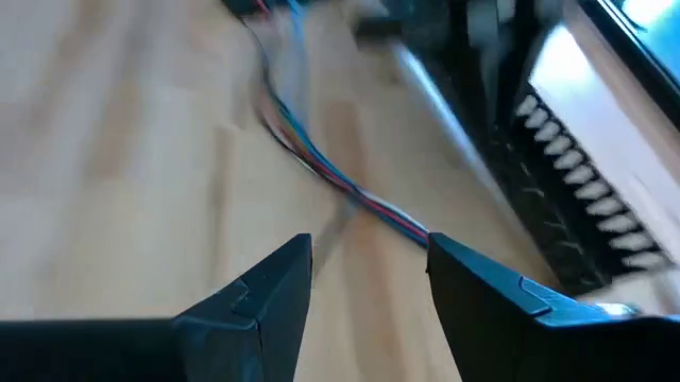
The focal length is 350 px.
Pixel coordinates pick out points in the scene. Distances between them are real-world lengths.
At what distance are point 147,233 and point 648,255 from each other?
1.103 ft

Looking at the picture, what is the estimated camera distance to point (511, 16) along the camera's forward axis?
21.9 cm

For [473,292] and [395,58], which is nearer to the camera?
[473,292]

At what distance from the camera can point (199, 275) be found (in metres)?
0.216

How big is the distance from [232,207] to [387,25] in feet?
0.505

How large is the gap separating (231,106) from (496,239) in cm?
24.1

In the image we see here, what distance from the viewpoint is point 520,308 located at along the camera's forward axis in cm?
6.1

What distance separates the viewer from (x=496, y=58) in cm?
21.0

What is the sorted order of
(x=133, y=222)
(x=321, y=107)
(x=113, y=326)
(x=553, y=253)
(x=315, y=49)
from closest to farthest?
(x=113, y=326), (x=133, y=222), (x=553, y=253), (x=321, y=107), (x=315, y=49)

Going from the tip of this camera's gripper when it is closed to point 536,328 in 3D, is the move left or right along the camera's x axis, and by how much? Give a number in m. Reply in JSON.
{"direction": "right", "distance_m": 0.022}

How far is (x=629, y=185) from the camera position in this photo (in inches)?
12.93

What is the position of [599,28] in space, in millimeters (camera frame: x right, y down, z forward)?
(361, -229, 475)

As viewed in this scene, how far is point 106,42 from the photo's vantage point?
30.1cm

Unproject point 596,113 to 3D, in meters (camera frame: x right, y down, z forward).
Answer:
(0.283, -0.088, 0.377)

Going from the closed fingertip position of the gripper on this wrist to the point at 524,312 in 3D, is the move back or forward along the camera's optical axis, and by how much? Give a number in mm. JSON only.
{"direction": "back", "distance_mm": 49}

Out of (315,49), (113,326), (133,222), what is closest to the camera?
(113,326)

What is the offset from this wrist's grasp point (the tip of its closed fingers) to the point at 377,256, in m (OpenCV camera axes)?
(0.016, 0.026, 0.135)

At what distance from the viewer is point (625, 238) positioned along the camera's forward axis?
9.50 inches

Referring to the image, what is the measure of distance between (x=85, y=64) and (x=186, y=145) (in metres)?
0.121

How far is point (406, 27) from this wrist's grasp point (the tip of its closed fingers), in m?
0.121

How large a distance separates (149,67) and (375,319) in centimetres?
27.6

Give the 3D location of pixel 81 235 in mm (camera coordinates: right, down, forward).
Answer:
(-162, 27, 215)

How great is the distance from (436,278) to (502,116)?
202 millimetres

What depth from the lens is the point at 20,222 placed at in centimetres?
21.2

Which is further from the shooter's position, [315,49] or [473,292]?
[315,49]

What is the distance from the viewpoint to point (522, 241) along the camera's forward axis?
0.273 metres

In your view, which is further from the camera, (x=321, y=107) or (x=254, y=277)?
(x=321, y=107)
